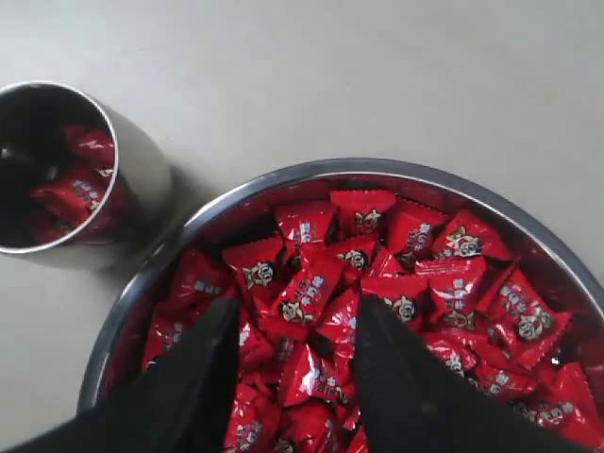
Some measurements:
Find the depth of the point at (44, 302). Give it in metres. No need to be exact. 0.24 metres
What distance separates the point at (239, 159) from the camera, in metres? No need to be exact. 0.25 metres
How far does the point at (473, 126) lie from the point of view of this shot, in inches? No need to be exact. 10 inches
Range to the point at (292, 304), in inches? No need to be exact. 8 inches
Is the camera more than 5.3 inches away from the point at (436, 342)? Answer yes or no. Yes
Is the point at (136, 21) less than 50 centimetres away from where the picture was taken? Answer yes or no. Yes
